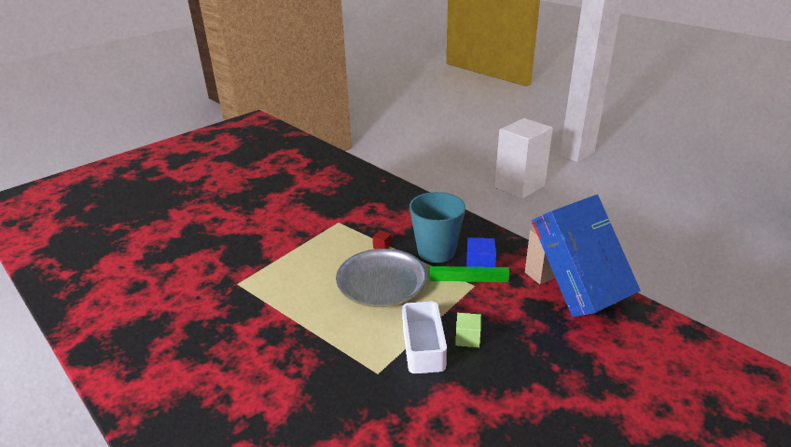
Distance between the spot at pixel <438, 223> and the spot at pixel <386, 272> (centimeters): 11
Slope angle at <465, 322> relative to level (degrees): 0
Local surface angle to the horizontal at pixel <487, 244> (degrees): 0
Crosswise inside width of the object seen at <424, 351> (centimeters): 4
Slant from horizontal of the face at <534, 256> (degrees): 90
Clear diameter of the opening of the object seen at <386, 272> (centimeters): 13
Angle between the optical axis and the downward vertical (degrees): 57
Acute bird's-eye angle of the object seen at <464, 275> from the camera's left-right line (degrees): 3
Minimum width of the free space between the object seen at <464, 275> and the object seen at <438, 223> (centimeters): 3
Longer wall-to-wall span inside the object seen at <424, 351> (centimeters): 9
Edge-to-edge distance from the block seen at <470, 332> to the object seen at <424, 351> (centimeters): 2
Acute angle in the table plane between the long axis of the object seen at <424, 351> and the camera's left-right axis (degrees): 85
